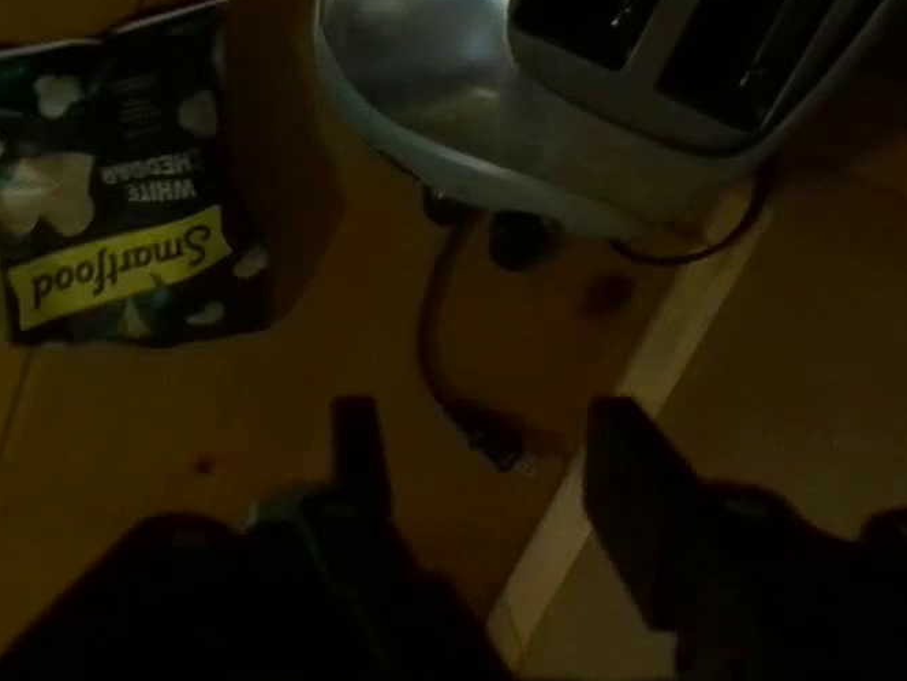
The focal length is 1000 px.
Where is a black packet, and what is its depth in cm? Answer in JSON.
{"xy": [130, 246], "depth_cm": 45.2}
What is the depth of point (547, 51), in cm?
29.3
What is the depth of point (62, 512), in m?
0.542
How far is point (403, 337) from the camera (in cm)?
53.1
